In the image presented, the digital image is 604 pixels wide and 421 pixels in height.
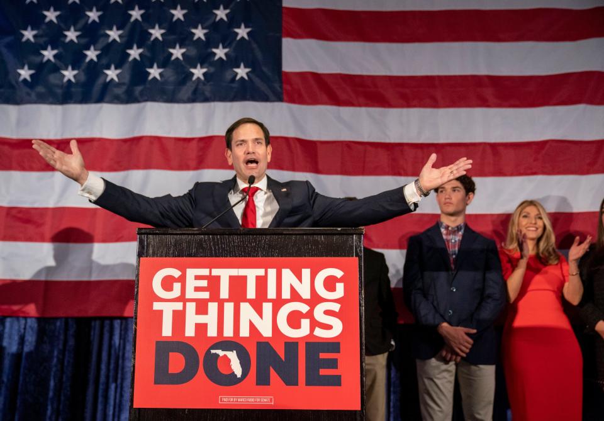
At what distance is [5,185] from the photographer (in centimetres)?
372

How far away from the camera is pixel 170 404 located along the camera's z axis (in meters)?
1.46

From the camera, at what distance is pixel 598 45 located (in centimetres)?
385

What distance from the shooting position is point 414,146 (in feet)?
12.4

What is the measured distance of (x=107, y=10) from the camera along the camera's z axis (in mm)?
3914

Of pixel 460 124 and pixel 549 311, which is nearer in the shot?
pixel 549 311

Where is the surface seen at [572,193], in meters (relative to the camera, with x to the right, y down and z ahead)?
(1.84, -0.12, 3.70)

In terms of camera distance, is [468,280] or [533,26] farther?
[533,26]

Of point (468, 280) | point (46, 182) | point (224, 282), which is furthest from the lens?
point (46, 182)

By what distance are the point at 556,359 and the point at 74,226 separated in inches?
123

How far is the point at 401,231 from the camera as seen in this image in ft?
12.1

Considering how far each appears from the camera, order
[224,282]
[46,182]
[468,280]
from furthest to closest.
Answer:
[46,182]
[468,280]
[224,282]

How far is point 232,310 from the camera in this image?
4.97 feet

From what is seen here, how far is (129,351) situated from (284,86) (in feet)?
6.76

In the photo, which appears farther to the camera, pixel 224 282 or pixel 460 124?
pixel 460 124

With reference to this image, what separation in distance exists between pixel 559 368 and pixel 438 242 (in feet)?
3.18

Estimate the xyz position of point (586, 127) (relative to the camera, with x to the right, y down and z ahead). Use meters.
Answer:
(1.97, -0.58, 3.77)

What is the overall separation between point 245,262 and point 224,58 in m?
2.65

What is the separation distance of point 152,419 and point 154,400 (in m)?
0.05

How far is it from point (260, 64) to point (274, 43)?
182mm

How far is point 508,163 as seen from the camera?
3.74 m

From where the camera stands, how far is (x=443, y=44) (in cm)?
389

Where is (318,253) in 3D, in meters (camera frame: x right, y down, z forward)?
(0.05, 0.12, 1.55)
